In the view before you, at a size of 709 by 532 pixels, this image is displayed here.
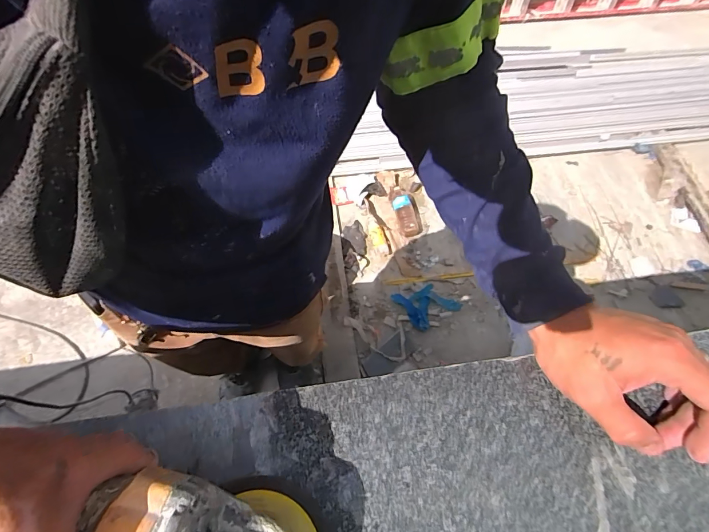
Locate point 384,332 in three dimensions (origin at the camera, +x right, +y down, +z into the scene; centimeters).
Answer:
(11.4, 25.7, 146.7)

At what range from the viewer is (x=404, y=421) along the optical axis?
27.3cm

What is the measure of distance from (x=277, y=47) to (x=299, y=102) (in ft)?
0.113

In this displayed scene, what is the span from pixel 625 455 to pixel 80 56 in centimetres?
38.5

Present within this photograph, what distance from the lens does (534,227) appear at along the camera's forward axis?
306 mm

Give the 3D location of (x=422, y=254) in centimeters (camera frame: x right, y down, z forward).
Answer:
(28.9, -4.6, 163.0)

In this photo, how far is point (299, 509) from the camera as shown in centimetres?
24.3

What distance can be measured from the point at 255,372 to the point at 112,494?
102.1cm

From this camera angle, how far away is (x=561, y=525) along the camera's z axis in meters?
0.248

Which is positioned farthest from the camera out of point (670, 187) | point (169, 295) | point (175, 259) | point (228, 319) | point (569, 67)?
point (569, 67)

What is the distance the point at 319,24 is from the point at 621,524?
1.146ft

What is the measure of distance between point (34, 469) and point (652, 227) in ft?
6.970

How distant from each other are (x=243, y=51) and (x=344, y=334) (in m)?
1.328

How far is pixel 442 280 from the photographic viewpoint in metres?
1.609

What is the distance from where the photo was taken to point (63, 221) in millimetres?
203

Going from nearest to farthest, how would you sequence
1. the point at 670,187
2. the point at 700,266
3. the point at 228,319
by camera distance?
the point at 228,319
the point at 700,266
the point at 670,187

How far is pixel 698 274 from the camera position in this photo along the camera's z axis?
59.41 inches

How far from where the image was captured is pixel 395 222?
1693 mm

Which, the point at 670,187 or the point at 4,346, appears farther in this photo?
the point at 670,187

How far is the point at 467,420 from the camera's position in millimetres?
275

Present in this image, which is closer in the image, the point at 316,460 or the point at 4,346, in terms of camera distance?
the point at 316,460

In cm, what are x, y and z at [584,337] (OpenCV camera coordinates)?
(15.4, 4.9, 26.0)

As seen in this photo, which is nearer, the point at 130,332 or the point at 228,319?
the point at 228,319
